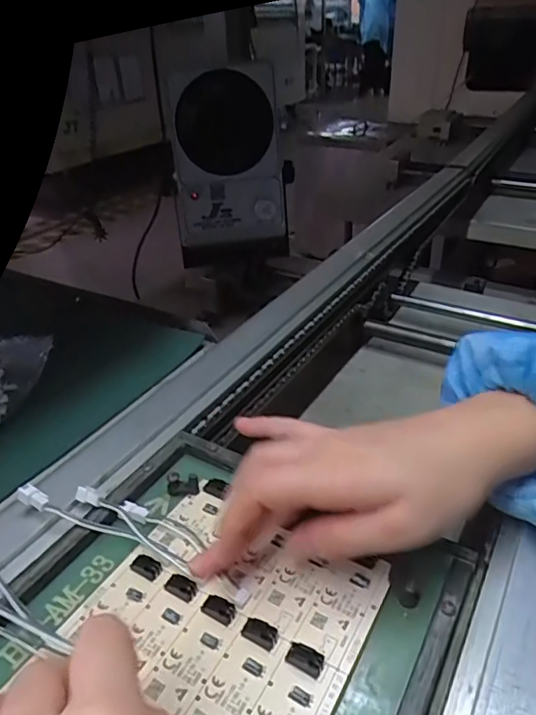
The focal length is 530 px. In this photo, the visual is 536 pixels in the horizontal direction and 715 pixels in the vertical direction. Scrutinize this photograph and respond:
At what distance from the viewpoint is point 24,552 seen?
293mm

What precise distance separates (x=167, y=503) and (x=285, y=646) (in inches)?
4.50

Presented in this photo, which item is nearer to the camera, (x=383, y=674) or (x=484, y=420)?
(x=383, y=674)

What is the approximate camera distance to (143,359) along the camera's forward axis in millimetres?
473

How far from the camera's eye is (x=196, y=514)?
319 millimetres

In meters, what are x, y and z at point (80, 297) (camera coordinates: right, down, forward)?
(-0.193, -0.062, 0.547)

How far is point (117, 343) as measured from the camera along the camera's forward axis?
0.489 metres

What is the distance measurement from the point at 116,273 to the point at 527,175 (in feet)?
4.980

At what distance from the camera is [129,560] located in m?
0.292

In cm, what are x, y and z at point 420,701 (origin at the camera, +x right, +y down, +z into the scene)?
(6.4, 14.4, 22.3)

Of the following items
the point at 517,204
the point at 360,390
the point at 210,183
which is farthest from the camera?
the point at 517,204

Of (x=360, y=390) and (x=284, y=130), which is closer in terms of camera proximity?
(x=360, y=390)

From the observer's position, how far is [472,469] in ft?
0.831

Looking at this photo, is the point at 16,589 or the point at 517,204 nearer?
the point at 16,589

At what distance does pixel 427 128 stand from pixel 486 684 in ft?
3.995

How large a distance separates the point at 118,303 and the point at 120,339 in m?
0.048

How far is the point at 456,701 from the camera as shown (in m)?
0.228

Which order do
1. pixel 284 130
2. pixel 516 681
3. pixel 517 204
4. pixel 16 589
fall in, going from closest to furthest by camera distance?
pixel 516 681, pixel 16 589, pixel 517 204, pixel 284 130

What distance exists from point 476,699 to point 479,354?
0.570 feet

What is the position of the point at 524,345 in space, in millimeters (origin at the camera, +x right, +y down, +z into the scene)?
(134, -6, 277)

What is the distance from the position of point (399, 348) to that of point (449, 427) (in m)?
0.383

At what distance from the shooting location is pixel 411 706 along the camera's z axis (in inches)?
8.68

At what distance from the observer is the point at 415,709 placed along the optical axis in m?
0.219
